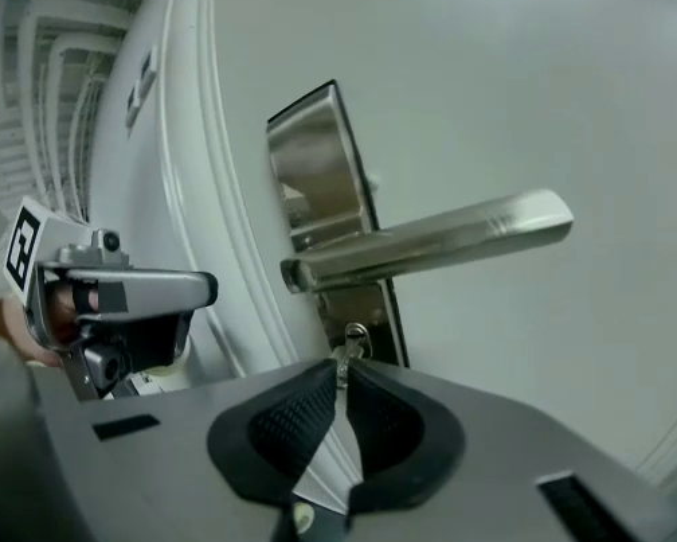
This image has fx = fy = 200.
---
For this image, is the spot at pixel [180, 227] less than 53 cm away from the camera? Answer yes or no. Yes.
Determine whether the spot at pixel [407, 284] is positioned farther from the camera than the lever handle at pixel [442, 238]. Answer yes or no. Yes.
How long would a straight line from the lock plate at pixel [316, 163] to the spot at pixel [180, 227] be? Approximately 19.8 cm.
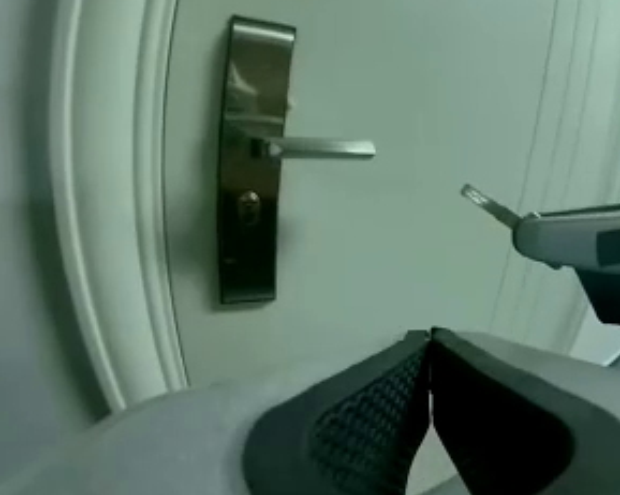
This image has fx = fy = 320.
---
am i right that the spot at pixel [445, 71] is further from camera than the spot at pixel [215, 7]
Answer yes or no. Yes.
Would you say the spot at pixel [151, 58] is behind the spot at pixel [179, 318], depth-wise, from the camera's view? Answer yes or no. No.
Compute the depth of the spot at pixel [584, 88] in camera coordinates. Approximately 44.8 cm.
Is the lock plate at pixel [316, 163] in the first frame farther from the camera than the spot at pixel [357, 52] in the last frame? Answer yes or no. No.
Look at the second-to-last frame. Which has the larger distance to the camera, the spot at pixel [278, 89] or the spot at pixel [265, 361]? The spot at pixel [265, 361].
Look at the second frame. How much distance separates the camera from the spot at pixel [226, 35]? Approximately 30.4 cm.
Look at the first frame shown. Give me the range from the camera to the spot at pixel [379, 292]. Approximately 14.6 cm.
